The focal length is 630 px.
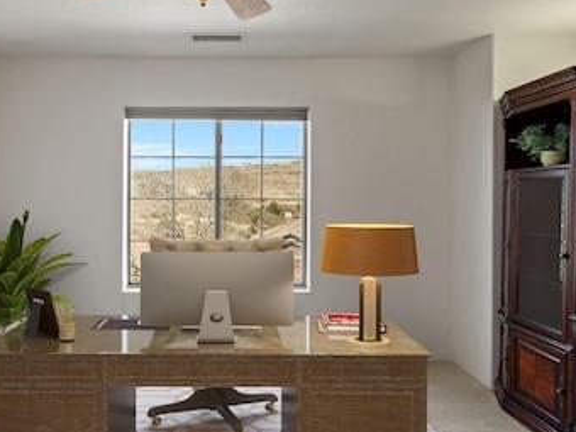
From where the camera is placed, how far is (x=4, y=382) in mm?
2500

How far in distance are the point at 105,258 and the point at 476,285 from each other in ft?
9.46

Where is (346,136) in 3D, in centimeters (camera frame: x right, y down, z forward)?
(46, -66, 531)

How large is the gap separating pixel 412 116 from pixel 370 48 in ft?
2.36

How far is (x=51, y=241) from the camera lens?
196 inches

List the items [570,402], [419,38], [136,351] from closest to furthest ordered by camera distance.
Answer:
[136,351] < [570,402] < [419,38]

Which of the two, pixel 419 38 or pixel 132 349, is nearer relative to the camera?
pixel 132 349

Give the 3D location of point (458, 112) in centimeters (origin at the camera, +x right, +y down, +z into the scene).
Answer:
(133, -82, 526)

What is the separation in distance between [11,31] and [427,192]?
3477 mm

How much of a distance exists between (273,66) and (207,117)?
69 cm

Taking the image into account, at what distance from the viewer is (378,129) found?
17.6ft

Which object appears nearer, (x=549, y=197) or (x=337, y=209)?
(x=549, y=197)

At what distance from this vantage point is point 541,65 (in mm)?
4675

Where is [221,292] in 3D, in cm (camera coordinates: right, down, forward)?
(-30, 34, 281)

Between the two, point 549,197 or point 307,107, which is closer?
point 549,197

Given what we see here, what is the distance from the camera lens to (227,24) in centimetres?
421

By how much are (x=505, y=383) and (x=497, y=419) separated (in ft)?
0.96

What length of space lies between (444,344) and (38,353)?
375 centimetres

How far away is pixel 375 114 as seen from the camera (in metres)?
5.34

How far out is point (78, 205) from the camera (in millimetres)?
5027

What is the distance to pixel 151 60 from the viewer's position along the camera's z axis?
5.08 meters

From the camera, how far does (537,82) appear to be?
3.94 meters

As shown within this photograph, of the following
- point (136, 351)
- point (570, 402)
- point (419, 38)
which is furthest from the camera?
point (419, 38)
